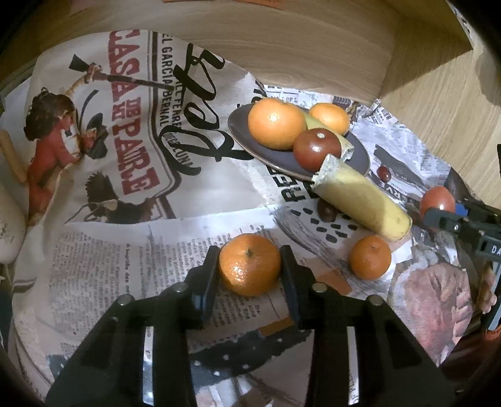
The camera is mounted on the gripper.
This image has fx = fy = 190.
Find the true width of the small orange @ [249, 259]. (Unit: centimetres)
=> roughly 3.3 cm
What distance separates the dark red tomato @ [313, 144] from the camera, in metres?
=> roughly 0.169 m
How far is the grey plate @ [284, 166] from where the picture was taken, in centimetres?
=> roughly 18.6 cm
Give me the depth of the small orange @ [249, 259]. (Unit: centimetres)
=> roughly 9.6 cm
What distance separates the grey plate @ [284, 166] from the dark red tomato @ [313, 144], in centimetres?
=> roughly 3.6 cm
